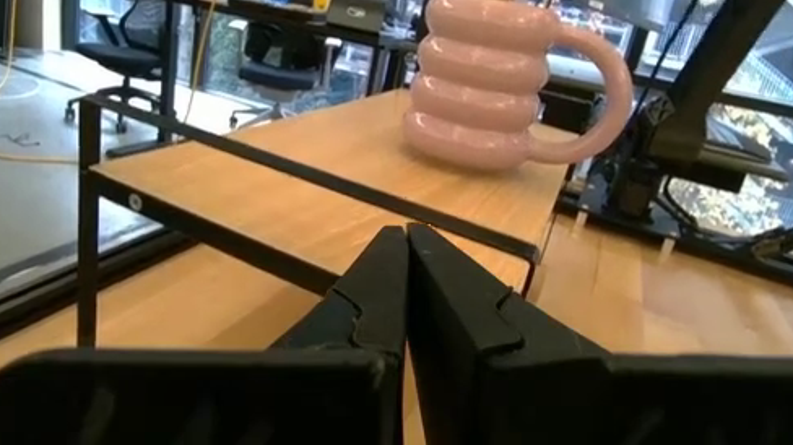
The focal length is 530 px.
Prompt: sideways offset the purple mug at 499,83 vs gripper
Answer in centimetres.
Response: right: 7.2 cm

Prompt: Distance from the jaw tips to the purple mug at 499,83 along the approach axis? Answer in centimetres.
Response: 20.7 cm

